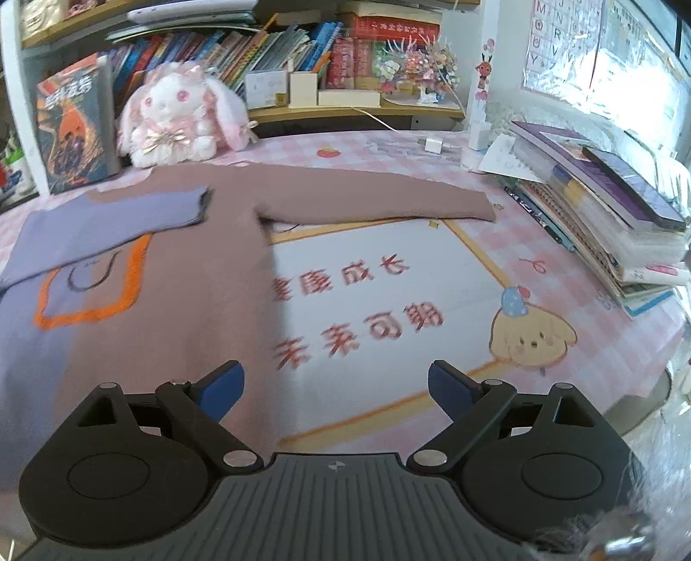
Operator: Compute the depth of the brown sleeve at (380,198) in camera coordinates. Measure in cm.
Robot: About 36.8 cm from the camera.
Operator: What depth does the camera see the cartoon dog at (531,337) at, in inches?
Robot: About 9.4 in.
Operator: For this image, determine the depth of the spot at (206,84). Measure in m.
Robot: The camera is 0.396 m from the spot at (206,84).
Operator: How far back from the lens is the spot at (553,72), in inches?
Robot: It's about 34.6 in away.
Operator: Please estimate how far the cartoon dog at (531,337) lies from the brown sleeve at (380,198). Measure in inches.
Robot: 8.9 in or so.
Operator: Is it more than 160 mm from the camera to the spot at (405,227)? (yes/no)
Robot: yes
